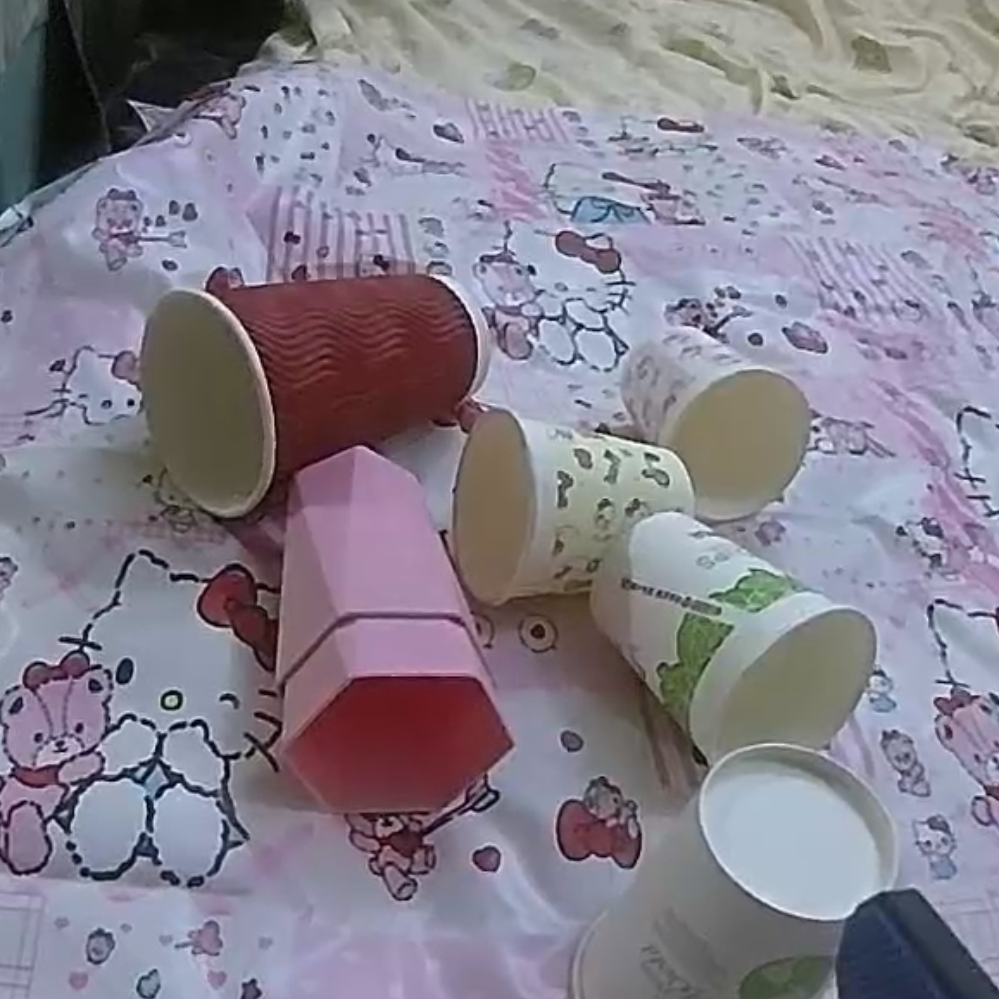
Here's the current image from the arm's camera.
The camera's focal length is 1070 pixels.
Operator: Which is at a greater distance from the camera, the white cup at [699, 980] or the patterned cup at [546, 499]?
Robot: patterned cup
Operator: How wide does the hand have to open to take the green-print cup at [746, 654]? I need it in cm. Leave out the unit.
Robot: 6
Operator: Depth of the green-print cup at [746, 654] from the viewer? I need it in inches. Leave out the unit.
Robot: 12
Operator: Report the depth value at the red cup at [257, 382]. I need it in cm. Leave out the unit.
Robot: 36
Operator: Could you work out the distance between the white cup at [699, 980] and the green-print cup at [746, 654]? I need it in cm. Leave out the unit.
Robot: 10
